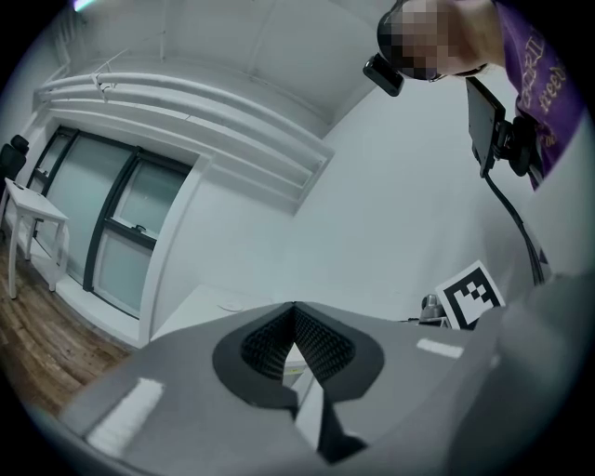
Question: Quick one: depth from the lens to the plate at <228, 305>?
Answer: Around 70 centimetres.

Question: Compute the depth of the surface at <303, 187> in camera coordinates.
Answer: The depth is 143 centimetres.

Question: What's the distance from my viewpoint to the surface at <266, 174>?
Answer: Maybe 129 centimetres.

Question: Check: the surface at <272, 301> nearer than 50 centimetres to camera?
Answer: no

